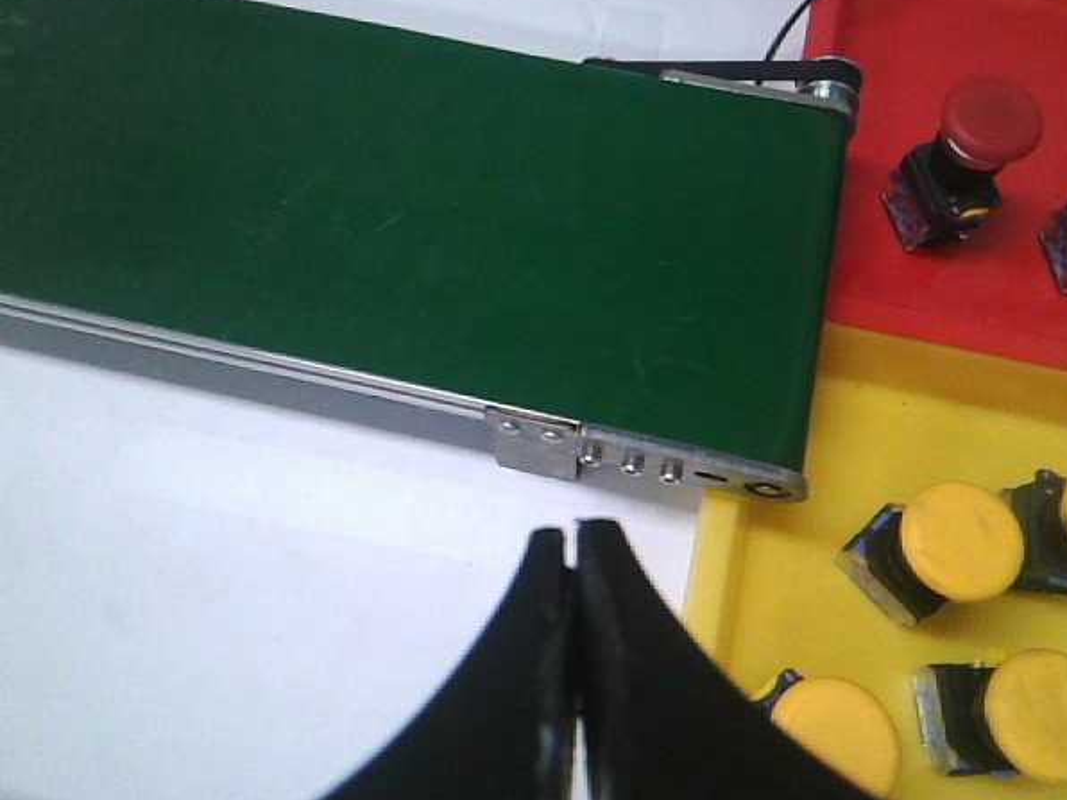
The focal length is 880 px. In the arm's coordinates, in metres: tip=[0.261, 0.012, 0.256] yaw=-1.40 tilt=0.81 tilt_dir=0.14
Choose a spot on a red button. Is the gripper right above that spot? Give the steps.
Red button: at (992, 119)
Spot straight below the gripper: (572, 716)
Gap right in the image: about 0.162 m
Gap up in the image: about 0.203 m
Image right, in the arm's axes = (cos(yaw), sin(yaw)) = (cos(-1.40), sin(-1.40)) = (0.170, -0.985)
Image up, in the arm's axes = (-sin(yaw), cos(yaw)) = (0.985, 0.170)
Move = gap right * image right + gap up * image up = 0.162 * (0.170, -0.985) + 0.203 * (0.985, 0.170) = (0.227, -0.125) m
Goal = tip + move = (0.261, 0.012) + (0.227, -0.125) = (0.488, -0.113) m
Length of the move = sqrt(0.227^2 + (-0.125)^2) = 0.259 m
Lined up (within 0.02 m)? 0.259 >= 0.02, so no
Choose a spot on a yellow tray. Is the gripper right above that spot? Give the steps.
Yellow tray: at (908, 414)
Spot straight below the gripper: (572, 716)
Gap right in the image: about 0.144 m
Gap up in the image: about 0.116 m
Image right, in the arm's axes = (cos(yaw), sin(yaw)) = (cos(-1.40), sin(-1.40)) = (0.170, -0.985)
Image up, in the arm's axes = (-sin(yaw), cos(yaw)) = (0.985, 0.170)
Move = gap right * image right + gap up * image up = 0.144 * (0.170, -0.985) + 0.116 * (0.985, 0.170) = (0.139, -0.122) m
Goal = tip + move = (0.261, 0.012) + (0.139, -0.122) = (0.400, -0.110) m
Length of the move = sqrt(0.139^2 + (-0.122)^2) = 0.185 m
Lined up (within 0.02 m)? 0.185 >= 0.02, so no
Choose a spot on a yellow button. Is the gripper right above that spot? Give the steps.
Yellow button: at (1051, 722)
Spot straight below the gripper: (572, 716)
Gap right in the image: about 0.140 m
Gap up in the image: about -0.008 m
Image right, in the arm's axes = (cos(yaw), sin(yaw)) = (cos(-1.40), sin(-1.40)) = (0.170, -0.985)
Image up, in the arm's axes = (-sin(yaw), cos(yaw)) = (0.985, 0.170)
Move = gap right * image right + gap up * image up = 0.140 * (0.170, -0.985) + (-0.008) * (0.985, 0.170) = (0.016, -0.139) m
Goal = tip + move = (0.261, 0.012) + (0.016, -0.139) = (0.277, -0.127) m
Length of the move = sqrt(0.016^2 + (-0.139)^2) = 0.140 m
Lined up (within 0.02 m)? 0.140 >= 0.02, so no
